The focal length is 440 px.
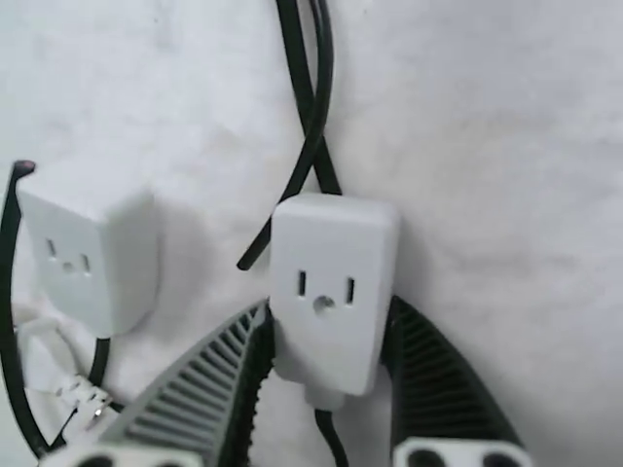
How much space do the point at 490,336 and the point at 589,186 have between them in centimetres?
4.6

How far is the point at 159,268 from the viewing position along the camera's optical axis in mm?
145

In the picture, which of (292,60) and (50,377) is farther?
(50,377)

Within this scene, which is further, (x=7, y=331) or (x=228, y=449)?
(x=7, y=331)

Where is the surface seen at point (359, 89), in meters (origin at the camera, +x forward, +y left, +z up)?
(0.115, -0.012, 0.038)

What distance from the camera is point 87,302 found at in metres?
0.132

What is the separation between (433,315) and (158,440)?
0.255 ft

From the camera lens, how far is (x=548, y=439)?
0.123 metres

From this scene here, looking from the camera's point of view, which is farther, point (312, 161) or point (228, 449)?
point (312, 161)

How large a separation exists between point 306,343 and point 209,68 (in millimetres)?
81

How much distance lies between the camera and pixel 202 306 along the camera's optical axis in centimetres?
14.4

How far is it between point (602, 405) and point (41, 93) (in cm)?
19.0

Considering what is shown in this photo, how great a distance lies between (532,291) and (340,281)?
2.09 inches

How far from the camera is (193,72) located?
0.415ft

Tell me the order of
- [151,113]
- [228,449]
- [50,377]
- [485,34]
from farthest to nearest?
[50,377] > [151,113] > [485,34] > [228,449]

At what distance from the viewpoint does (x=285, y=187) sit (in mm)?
127

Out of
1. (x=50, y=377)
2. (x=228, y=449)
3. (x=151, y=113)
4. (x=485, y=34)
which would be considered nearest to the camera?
(x=228, y=449)

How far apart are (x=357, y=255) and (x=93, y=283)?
78mm

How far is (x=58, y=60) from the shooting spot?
0.137m

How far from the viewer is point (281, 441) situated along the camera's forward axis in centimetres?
14.8

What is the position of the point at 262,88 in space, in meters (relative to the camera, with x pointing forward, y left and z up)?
(0.122, 0.014, 0.041)

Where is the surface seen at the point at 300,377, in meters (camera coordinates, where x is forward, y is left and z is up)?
(0.114, 0.003, -0.037)

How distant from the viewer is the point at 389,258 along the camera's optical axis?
0.323 feet
